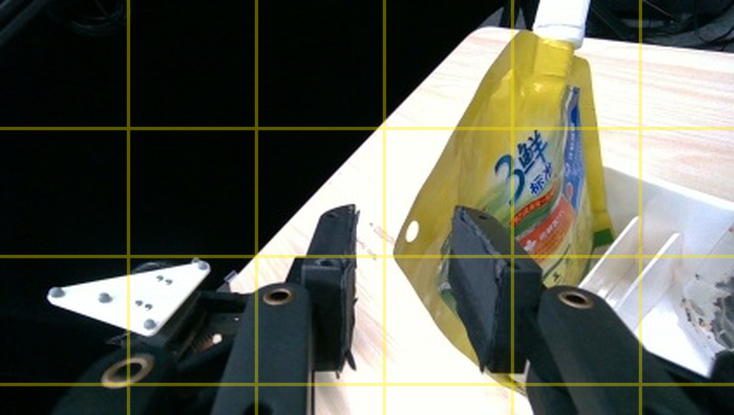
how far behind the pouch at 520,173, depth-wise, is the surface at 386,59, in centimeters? around 94.2 centimetres
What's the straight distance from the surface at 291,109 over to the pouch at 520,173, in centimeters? around 92.7 centimetres
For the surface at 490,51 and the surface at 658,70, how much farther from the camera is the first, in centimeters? around 13.8 centimetres
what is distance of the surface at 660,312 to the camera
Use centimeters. around 24.8 centimetres
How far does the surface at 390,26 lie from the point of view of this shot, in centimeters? around 106.7 centimetres
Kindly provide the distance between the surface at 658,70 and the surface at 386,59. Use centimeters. around 84.7 centimetres
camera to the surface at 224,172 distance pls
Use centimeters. around 100.2 centimetres
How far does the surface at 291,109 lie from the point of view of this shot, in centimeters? around 101.7 centimetres
